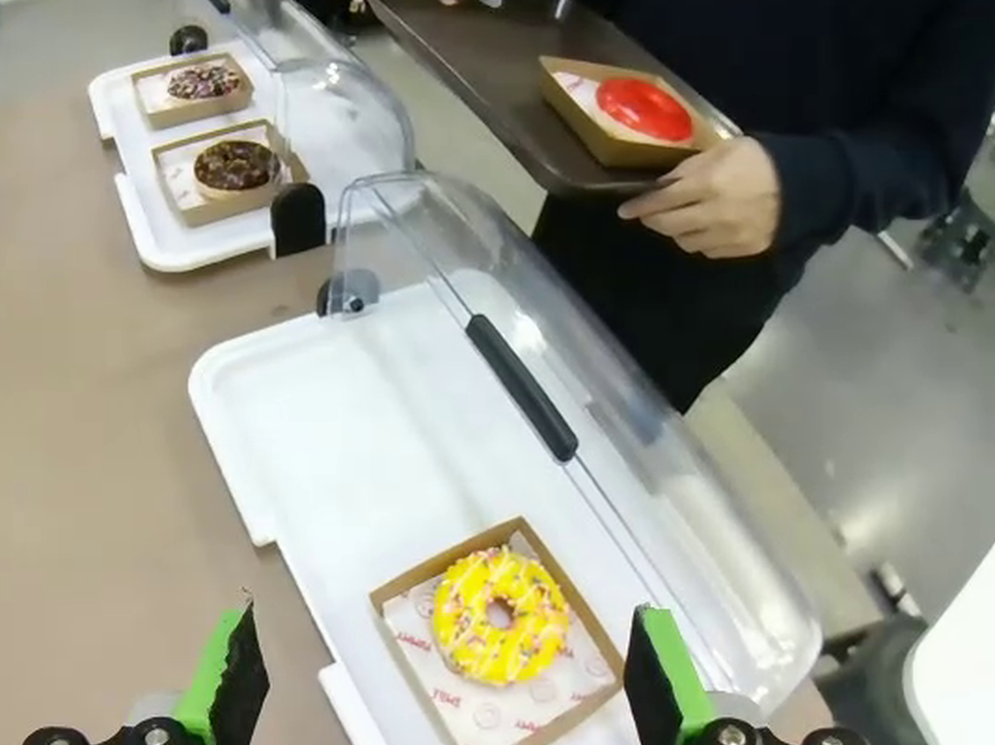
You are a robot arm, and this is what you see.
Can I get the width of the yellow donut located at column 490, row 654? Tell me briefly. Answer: Roughly 9.2 centimeters.
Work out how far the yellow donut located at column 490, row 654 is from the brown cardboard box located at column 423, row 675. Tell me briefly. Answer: 4.8 centimeters
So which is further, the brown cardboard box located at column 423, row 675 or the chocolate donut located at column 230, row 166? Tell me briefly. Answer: The chocolate donut is the farther one.
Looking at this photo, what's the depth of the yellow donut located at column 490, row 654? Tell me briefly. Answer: It's about 42.5 centimeters away.
